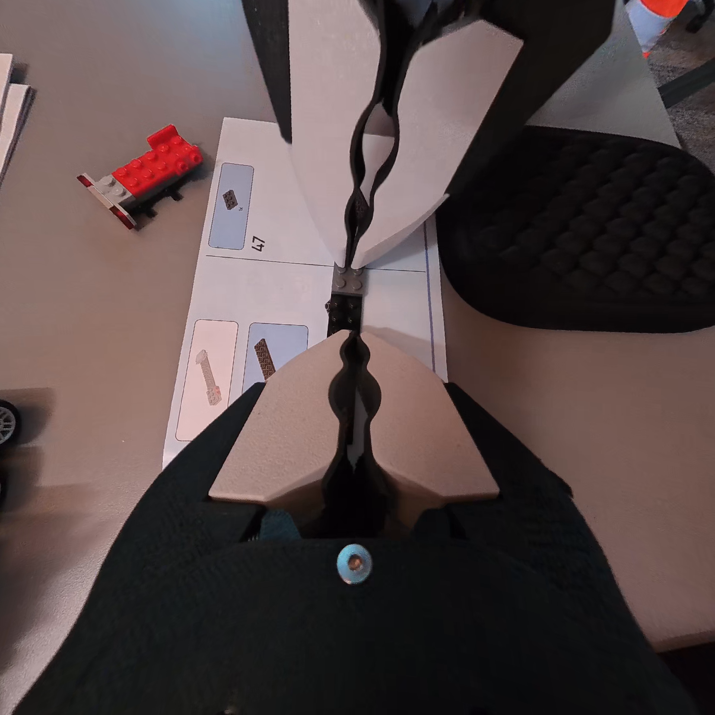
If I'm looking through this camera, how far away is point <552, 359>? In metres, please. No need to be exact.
0.16 metres.
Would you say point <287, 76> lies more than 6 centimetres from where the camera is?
Yes.
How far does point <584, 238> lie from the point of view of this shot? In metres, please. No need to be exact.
0.16 metres.
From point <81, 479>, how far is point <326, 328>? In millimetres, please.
118 millimetres.
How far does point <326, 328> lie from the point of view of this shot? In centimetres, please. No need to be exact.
15 centimetres.
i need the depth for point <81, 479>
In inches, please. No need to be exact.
5 inches.
